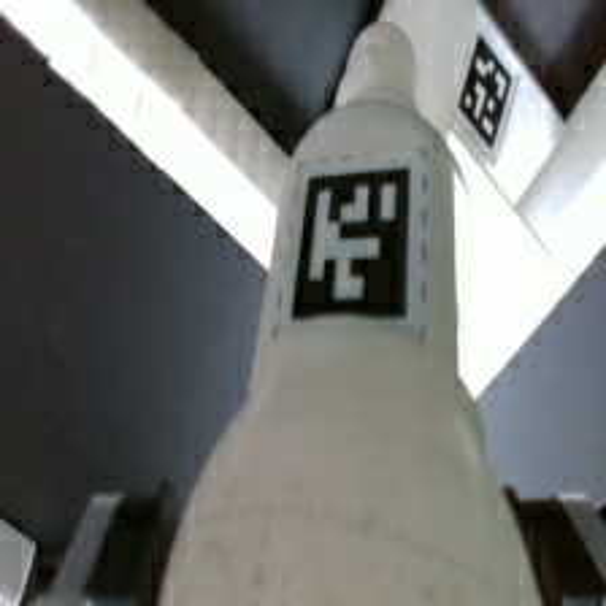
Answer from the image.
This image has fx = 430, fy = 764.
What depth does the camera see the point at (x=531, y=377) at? 10in
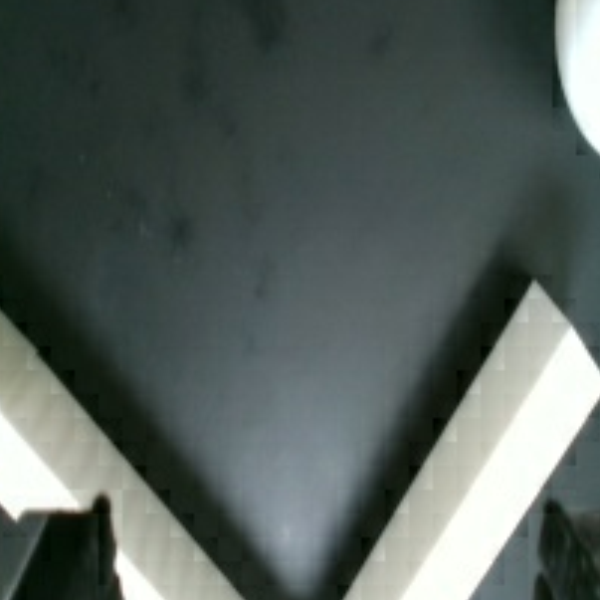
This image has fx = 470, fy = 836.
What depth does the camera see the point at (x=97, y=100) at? 7in
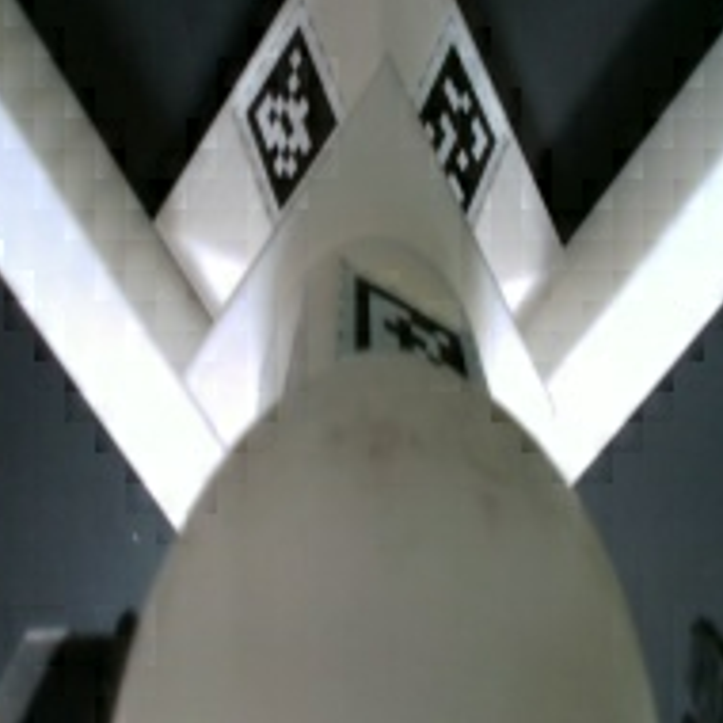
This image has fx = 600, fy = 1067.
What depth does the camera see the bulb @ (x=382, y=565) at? 2in
